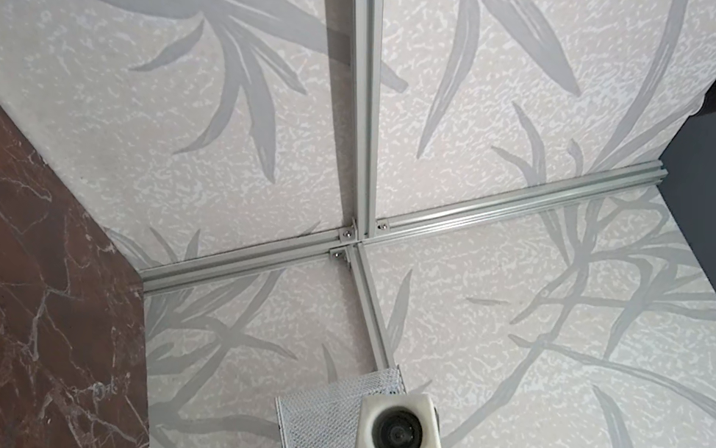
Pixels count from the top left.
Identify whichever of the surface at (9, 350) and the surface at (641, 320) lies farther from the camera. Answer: The surface at (641, 320).
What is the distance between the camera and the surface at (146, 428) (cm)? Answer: Approximately 67.2 centimetres.
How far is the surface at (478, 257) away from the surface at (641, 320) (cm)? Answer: Approximately 28.2 centimetres.
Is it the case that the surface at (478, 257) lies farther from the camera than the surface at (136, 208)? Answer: Yep.
